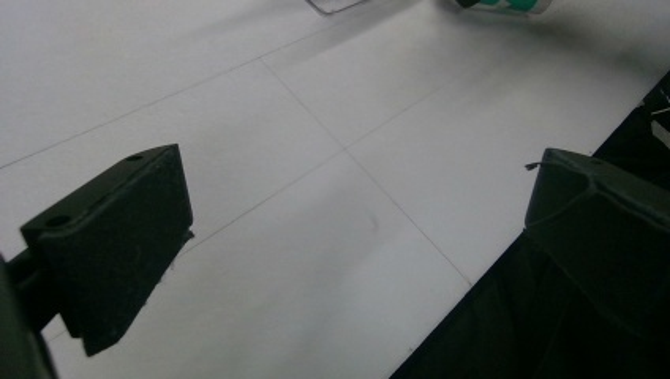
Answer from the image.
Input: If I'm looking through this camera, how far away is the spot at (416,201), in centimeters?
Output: Somewhere near 20.7 cm.
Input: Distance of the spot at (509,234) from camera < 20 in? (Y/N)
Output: Y.
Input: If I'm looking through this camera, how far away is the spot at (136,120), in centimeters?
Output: 20.0 cm.
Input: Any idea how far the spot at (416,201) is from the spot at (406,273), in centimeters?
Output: It's about 4.5 cm.
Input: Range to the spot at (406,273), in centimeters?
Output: Somewhere near 18.5 cm.
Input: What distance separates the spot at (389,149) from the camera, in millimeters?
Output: Close to 221 mm.
